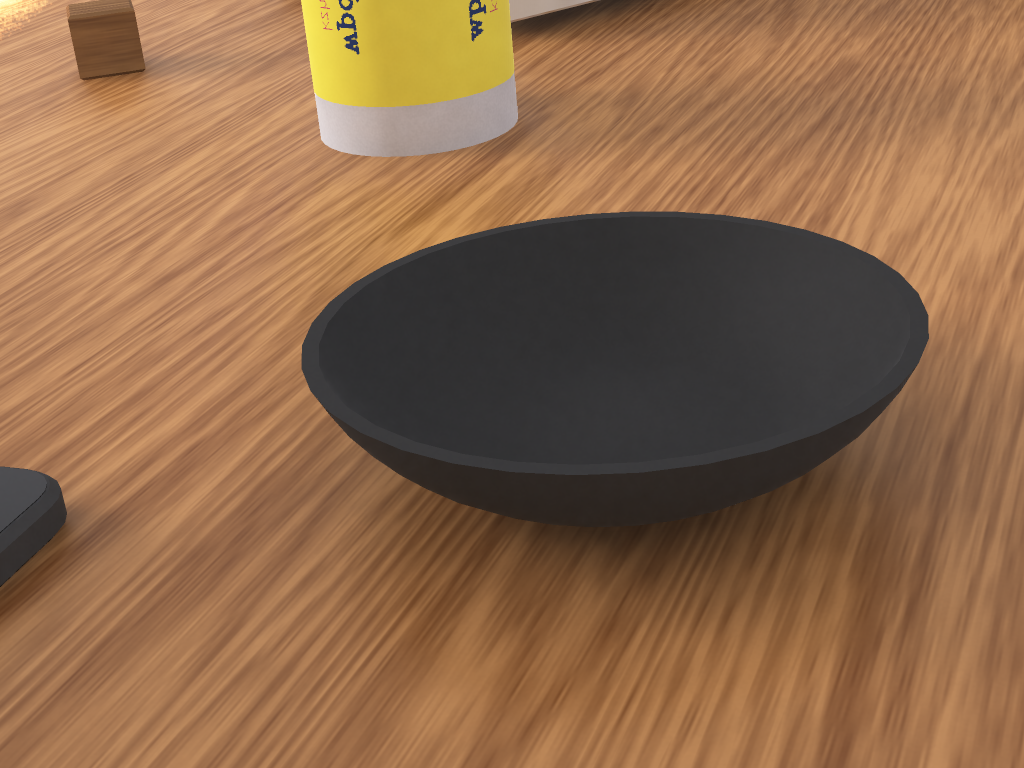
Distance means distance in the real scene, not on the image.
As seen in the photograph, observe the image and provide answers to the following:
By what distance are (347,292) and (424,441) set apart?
0.035 metres

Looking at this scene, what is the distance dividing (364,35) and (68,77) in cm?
18.5

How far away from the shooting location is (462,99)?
17.05 inches

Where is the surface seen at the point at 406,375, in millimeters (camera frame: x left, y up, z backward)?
(20, 2, -279)

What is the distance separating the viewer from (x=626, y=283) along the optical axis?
11.90 inches

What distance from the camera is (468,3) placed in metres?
0.424

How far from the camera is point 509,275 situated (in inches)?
11.86

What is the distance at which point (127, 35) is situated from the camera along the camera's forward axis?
0.548 metres

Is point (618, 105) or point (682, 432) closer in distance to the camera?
point (682, 432)

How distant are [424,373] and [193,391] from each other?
54mm

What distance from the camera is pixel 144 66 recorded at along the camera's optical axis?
555 mm

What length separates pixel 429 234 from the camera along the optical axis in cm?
37.7

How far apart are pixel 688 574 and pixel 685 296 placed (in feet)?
0.268

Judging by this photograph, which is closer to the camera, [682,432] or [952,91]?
[682,432]

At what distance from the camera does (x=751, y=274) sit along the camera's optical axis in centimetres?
29.3

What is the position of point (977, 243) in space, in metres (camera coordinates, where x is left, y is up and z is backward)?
(-0.107, 0.032, -0.342)

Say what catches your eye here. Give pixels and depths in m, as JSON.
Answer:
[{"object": "block", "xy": [105, 38], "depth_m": 0.547}]

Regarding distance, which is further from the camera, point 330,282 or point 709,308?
point 330,282
